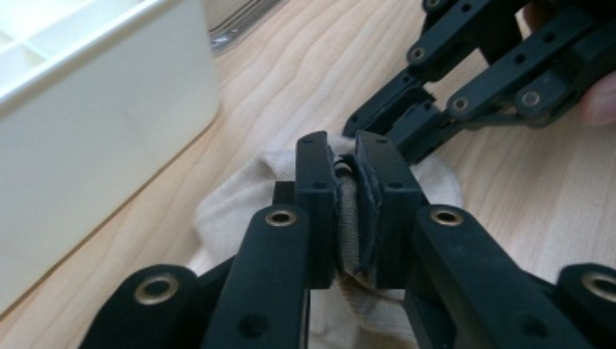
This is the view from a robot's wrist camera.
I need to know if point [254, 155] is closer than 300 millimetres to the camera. yes
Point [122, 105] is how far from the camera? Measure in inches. 5 inches
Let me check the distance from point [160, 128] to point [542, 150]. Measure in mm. 182 millimetres
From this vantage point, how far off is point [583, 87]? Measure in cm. 11 centimetres
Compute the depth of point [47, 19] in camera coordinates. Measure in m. 0.21 metres
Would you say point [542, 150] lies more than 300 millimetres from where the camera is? no
